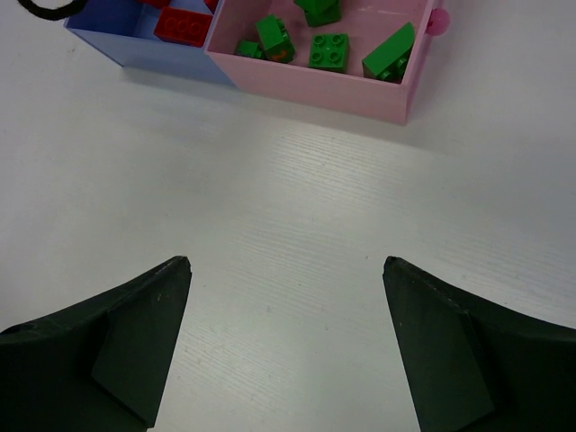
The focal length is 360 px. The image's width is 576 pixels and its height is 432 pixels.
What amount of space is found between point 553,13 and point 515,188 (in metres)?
0.145

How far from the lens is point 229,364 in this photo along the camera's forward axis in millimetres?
320

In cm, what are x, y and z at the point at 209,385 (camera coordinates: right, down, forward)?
(-6.9, 15.7, 32.3)

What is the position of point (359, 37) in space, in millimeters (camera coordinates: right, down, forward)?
(68, -162, 323)

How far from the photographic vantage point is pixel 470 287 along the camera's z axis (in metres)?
0.271

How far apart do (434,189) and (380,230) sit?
0.180 ft

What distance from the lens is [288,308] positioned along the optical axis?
311 mm

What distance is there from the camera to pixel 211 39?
0.289 m

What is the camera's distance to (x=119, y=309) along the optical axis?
0.090m

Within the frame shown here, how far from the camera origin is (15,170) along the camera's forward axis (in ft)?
1.439

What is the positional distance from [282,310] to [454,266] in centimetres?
14.7

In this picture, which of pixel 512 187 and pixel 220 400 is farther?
pixel 220 400

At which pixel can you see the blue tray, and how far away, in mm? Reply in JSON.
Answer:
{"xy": [135, 45], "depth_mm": 329}

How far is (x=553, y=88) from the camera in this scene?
0.892 ft

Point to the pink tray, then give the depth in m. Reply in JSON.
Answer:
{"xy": [306, 90], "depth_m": 0.298}

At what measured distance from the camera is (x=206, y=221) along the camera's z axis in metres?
0.348

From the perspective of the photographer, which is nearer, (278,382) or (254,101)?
(278,382)

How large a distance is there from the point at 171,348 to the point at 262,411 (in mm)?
217

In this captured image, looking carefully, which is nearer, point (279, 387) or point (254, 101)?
point (279, 387)
